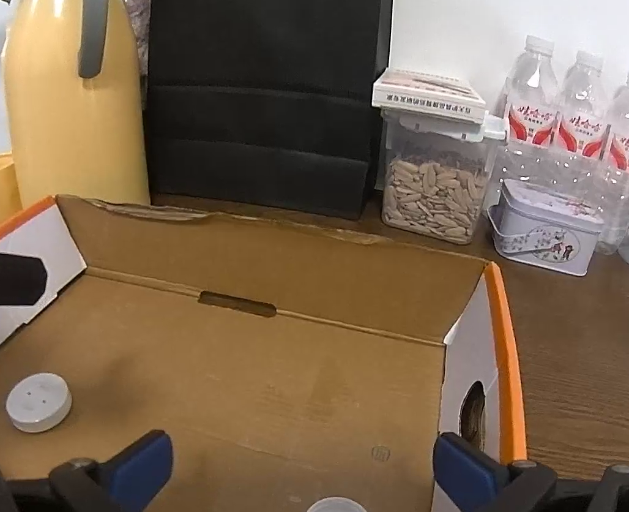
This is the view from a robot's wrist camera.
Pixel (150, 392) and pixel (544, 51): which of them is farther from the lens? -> That would be pixel (544, 51).
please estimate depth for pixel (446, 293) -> 0.28 metres.
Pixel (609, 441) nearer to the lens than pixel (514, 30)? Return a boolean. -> True
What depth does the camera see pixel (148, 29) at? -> I'd say 0.45 metres.
